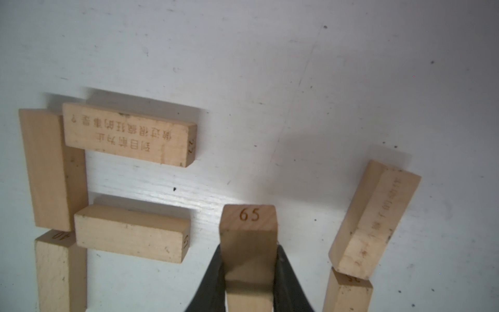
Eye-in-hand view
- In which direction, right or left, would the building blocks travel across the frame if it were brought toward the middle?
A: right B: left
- A: right
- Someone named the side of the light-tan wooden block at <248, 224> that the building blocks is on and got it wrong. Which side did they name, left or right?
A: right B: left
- A: right
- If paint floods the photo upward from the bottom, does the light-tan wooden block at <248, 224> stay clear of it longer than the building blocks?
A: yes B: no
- B: no
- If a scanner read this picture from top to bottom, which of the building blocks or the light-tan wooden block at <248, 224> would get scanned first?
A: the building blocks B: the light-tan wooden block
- A: the building blocks
